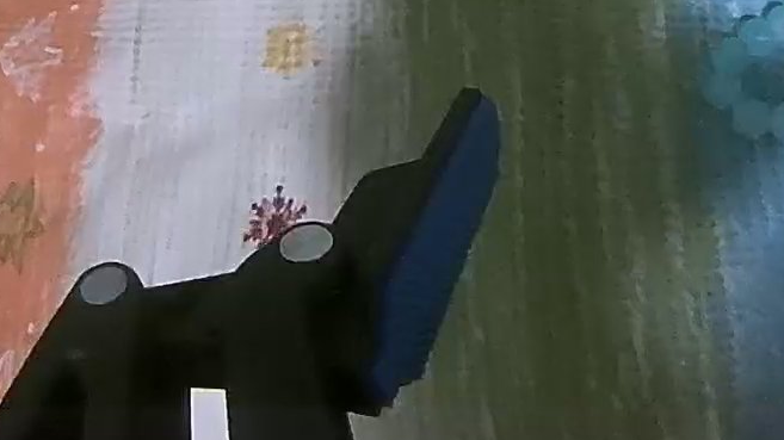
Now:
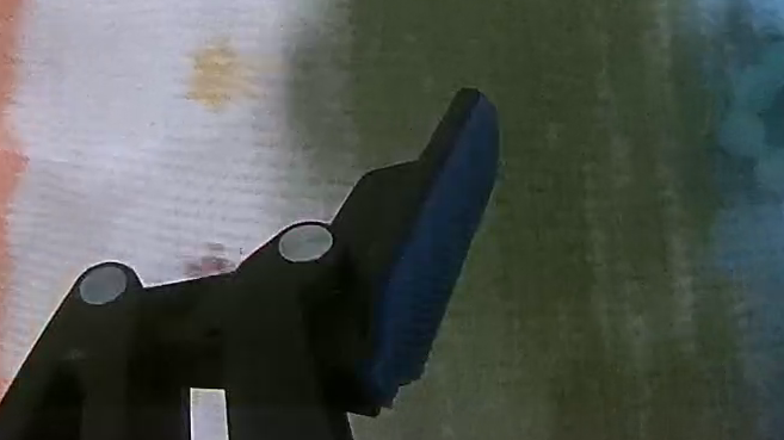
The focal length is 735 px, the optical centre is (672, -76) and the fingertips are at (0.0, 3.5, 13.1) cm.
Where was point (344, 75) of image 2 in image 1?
[399, 42]
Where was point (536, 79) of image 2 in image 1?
[555, 47]
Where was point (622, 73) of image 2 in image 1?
[625, 43]
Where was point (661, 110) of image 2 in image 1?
[656, 71]
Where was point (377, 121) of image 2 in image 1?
[427, 76]
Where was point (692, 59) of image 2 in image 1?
[682, 33]
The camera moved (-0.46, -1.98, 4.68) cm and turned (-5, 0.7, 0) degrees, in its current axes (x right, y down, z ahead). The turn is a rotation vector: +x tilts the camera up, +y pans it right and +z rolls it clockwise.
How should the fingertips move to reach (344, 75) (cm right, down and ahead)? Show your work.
In image 1: (399, 42)
Lens distortion: significant, but it mostly cancels in the depth
Without the rotation = (399, 42) rotated by (5, -0.7, 0) degrees = (392, -23)
Shift in y = -23 − 75 = -98 px
Pixels from centre = -23 − (-76) = 53 px
Depth = (focal length × move down − pixels from centre × move ahead) / shift = (735 × (-1.98) − 53 × 4.68) / (-98) = (-1455.3 − 248.04) / (-98) = -1703.34 / (-98) = 17.4 cm
Right of the camera ≈ -8.5 cm
Down from the camera ≈ 3.9 cm
Offset = (right, down, depth) − fingertips = (-8.5, 3.9, 17.4) − (0.0, 3.5, 13.1) = (-8.5, 0.4, 4.3) cm
Between the fingers? no
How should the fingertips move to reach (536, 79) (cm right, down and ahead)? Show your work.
In image 1: (555, 47)
Lens distortion: small
Without the rotation = (555, 47) rotated by (5, -0.7, 0) degrees = (547, -18)
Shift in y = -18 − 79 = -97 px
Pixels from centre = -18 − (-76) = 58 px
Depth = (focal length × move down − pixels from centre × move ahead) / shift = (735 × (-1.98) − 58 × 4.68) / (-97) = (-1455.3 − 271.44) / (-97) = -1726.74 / (-97) = 17.8 cm
Right of the camera = (x − centre x) × depth / focal length = (536 − 672) × 17.8 / 735 = -3.3 cm
Down from the camera = (y − centre y) × depth / focal length = (79 − (-76)) × 17.8 / 735 = 3.8 cm
Offset = (right, down, depth) − fingertips = (-3.3, 3.8, 17.8) − (0.0, 3.5, 13.1) = (-3.3, 0.3, 4.7) cm
Between the fingers? no
